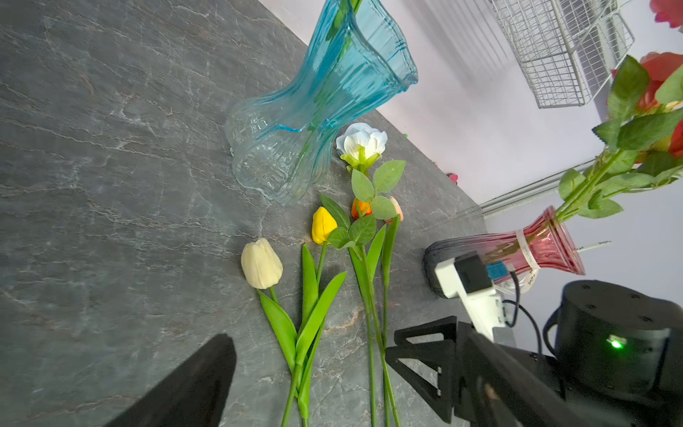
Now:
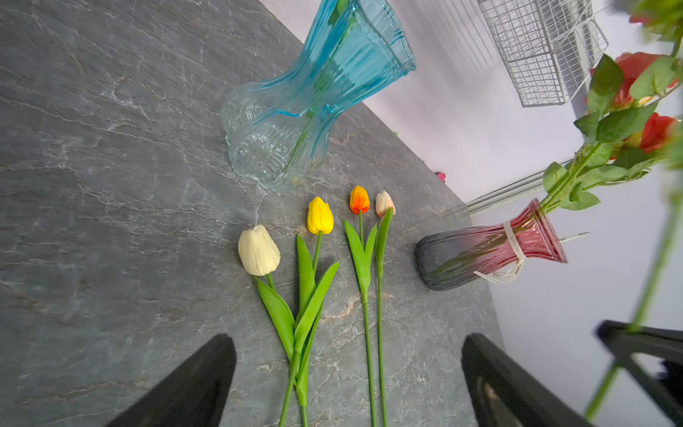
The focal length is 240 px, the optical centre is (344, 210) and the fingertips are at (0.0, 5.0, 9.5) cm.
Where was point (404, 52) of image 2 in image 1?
[406, 64]
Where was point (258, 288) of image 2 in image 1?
[261, 300]
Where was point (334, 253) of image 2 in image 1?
[339, 262]
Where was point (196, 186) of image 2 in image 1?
[201, 200]
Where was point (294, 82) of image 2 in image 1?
[295, 96]
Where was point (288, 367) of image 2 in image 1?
[290, 379]
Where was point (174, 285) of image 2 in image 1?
[178, 300]
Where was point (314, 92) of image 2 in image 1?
[314, 107]
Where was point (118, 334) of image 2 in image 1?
[125, 349]
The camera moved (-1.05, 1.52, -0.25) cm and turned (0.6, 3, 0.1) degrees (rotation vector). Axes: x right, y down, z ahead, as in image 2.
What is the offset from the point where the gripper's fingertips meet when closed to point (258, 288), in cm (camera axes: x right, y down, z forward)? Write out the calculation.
Match in image 1: (261, 300)
Lens distortion: small
With the camera's turn undone = (261, 300) rotated by (-0.6, -3, -0.1) degrees = (246, 305)
Parallax in y = 305 − 288 = 17 px
Pixels from centre = 305 − 210 = 95 px
Depth = (focal length × move down − pixels from centre × move ahead) / parallax = (240 × 1.52 − 95 × (-0.25)) / 17 = (364.8 − (-23.75)) / 17 = 388.55 / 17 = 22.9 cm
Right of the camera ≈ -8.2 cm
Down from the camera ≈ 7.0 cm
Offset = (right, down, depth) − fingertips = (-8.2, 7.0, 22.9) − (0.0, 5.0, 9.5) = (-8.2, 2.0, 13.4) cm
Between the fingers? no
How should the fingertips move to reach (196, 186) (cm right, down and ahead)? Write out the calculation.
Match in image 1: (201, 200)
Lens distortion: small
With the camera's turn undone = (201, 200) rotated by (-0.6, -3, -0.1) degrees = (183, 202)
Parallax in y = 202 − 186 = 16 px
Pixels from centre = 202 − 210 = -8 px
Depth = (focal length × move down − pixels from centre × move ahead) / parallax = (240 × 1.52 − (-8) × (-0.25)) / 16 = (364.8 − 2) / 16 = 362.8 / 16 = 22.7 cm
Right of the camera ≈ -14.0 cm
Down from the camera ≈ -2.1 cm
Offset = (right, down, depth) − fingertips = (-14.0, -2.1, 22.7) − (0.0, 5.0, 9.5) = (-14.0, -7.1, 13.2) cm
Between the fingers? no
